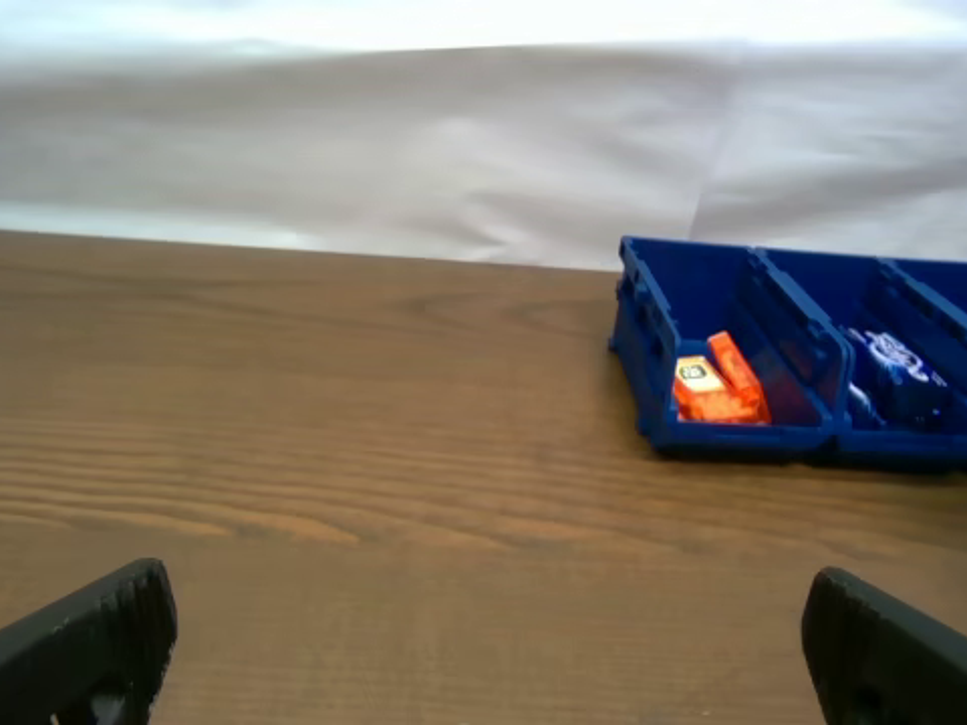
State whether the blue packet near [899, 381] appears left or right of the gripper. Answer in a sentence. To bring the tool in line with the blue packet near [899, 381], nudge it right.
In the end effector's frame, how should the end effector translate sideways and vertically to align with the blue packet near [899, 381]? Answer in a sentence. The in-plane displacement from the gripper axis to the blue packet near [899, 381] amounts to 9.6 inches to the right and 4.5 inches down.
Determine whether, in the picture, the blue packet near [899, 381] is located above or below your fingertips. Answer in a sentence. The blue packet near [899, 381] appears above the fingertips in the picture.
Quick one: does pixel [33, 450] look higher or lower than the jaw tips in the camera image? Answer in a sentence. Pixel [33, 450] is higher in the camera image.
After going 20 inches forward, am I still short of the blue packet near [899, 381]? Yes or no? no
